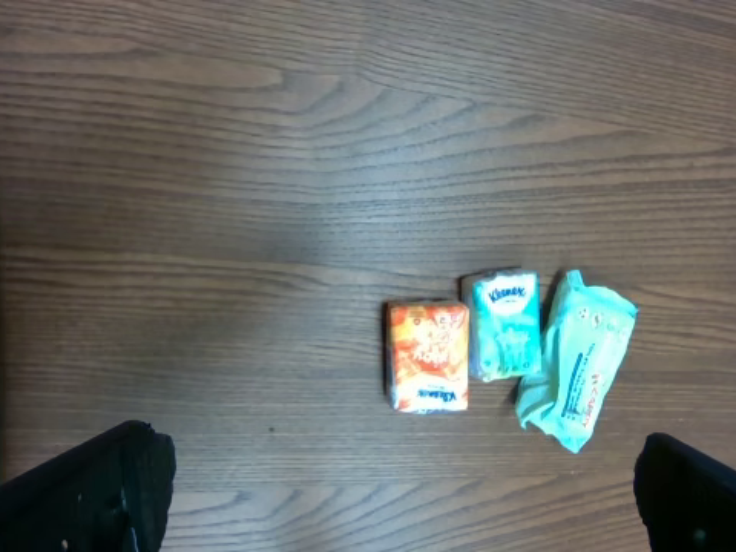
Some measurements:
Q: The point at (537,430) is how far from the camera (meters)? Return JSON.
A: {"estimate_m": 0.390}
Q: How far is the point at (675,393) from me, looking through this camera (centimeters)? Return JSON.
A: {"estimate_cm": 41.1}
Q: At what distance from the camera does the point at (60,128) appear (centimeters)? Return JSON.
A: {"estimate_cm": 29.7}
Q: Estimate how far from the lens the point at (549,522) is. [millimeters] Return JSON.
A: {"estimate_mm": 405}
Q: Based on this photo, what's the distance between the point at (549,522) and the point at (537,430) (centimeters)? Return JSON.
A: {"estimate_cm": 8.6}
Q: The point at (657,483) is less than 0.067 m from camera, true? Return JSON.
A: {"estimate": false}
